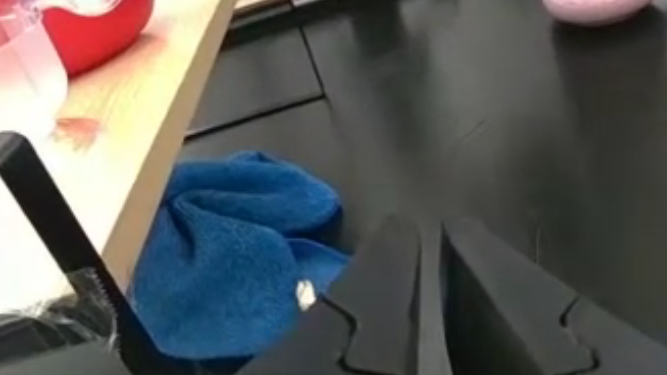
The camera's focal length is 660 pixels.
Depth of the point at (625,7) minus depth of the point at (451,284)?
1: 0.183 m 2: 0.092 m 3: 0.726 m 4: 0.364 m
4

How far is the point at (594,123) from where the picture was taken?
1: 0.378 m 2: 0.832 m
1

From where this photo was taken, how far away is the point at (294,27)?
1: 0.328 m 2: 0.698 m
2

